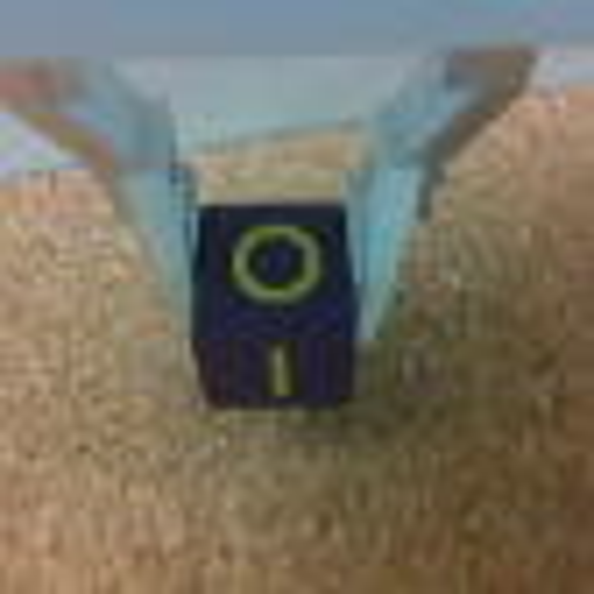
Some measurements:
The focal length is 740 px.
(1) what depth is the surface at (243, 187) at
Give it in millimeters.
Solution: around 262 millimeters
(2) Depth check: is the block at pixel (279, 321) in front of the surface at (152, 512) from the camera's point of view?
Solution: yes
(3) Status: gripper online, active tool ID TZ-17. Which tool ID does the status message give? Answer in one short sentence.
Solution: The active tool ID is TZ-17.
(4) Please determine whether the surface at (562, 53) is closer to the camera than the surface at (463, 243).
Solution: no
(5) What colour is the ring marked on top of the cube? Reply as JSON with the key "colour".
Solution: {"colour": "yellow-green"}
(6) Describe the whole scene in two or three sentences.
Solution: A dark cube with yellow-green markings sits between the two pale fingers of a gripper. The surface below is a speckled tan, cork-like material. A pale area is visible behind the gripper near the top of the view.
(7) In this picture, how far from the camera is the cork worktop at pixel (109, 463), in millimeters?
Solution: around 211 millimeters
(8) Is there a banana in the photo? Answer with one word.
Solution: No
